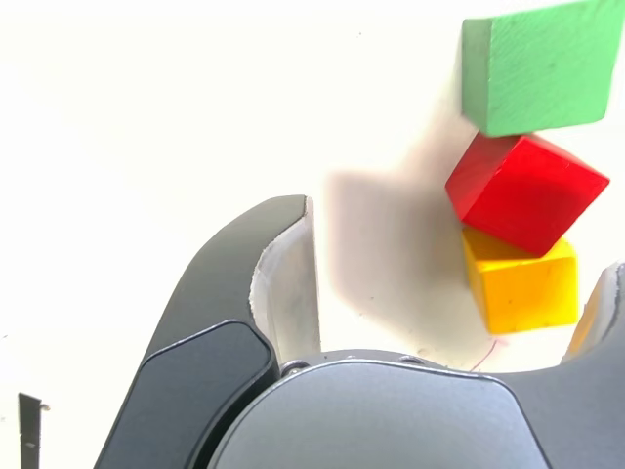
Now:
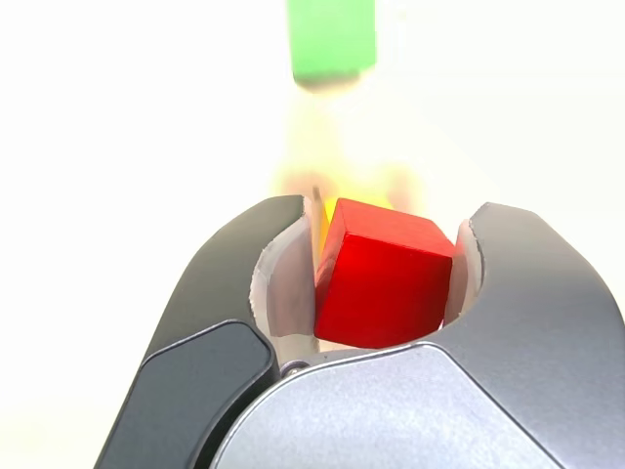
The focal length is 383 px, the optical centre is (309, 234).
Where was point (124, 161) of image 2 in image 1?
[258, 183]
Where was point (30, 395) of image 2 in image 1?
hidden
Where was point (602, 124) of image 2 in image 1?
out of view
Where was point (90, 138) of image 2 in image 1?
[224, 157]
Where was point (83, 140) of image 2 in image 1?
[216, 159]
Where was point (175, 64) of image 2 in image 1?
[324, 78]
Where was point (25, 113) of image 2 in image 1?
[160, 131]
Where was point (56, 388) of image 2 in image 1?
hidden
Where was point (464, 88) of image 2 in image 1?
out of view
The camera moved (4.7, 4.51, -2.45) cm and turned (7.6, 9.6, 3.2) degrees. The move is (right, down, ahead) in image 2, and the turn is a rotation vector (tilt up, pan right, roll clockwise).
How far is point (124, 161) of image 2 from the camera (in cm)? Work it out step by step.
Match in image 1: (258, 183)
Lens distortion: small
With the camera's turn undone = (258, 183) rotated by (-7.6, -9.6, -3.2) degrees = (190, 238)
Disparity in y = 238 - 161 = 77 px
Pixels from centre = 238 - 234 = 4 px
Depth = (focal length × move down - pixels from centre × move ahead) / disparity = (383 × 4.51 - 4 × (-2.45)) / 77 = (1727.33 - (-9.8)) / 77 = 1737.13 / 77 = 22.6 cm
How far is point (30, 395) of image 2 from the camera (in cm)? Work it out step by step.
Match in image 1: hidden, so can't triangulate
Depth by eye ≈ 28.4 cm
